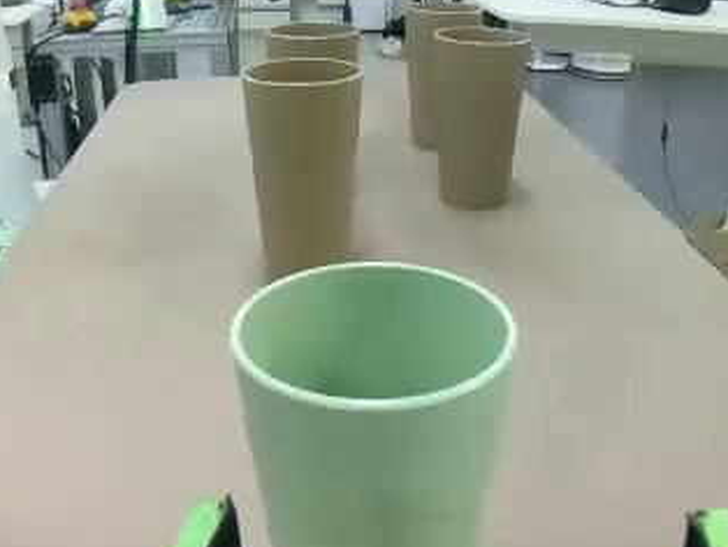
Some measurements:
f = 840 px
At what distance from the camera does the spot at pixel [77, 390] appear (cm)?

50.0

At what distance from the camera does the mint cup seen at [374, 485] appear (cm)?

23.2

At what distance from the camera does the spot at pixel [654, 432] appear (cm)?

45.9

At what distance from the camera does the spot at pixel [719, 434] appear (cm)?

45.2

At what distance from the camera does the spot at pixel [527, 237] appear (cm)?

70.9

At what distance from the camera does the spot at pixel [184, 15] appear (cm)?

280.1

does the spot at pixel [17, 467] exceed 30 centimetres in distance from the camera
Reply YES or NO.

YES

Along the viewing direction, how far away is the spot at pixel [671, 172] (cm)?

392.7

